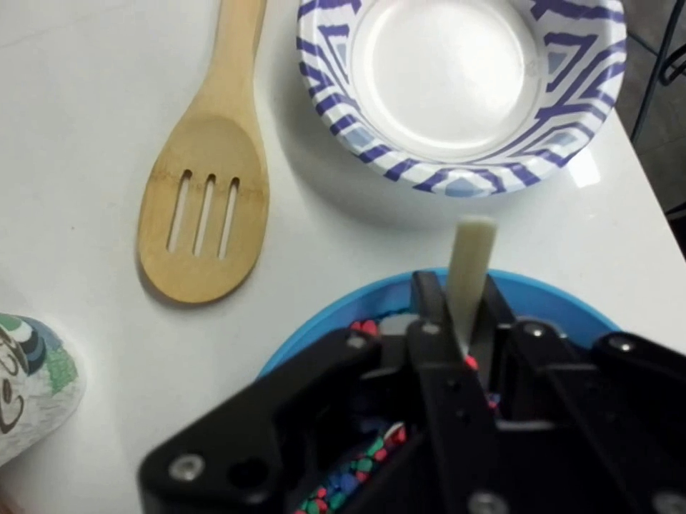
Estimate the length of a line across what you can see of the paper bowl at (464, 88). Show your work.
True size ~ 13.6 cm
Edges: (311, 98), (615, 98)
Apparent size = 615 - 311 = 304 px
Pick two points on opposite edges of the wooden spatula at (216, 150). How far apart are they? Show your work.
True size ~ 4.9 cm
Edges: (165, 143), (264, 157)
Apparent size = sqrt((264 - 165)**2 + (157 - 143)**2) = 100 px
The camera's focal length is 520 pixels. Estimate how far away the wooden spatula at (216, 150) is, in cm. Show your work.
Distance from the camera = focal length * true size / apparent size = 520 * 4.9 / 100 = 25.5 cm
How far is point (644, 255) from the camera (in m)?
0.264
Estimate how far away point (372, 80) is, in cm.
26.6
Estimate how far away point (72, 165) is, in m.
0.260
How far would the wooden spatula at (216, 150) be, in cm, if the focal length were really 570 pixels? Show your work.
Distance from the camera = focal length * true size / apparent size = 570 * 4.9 / 100 = 27.9 cm
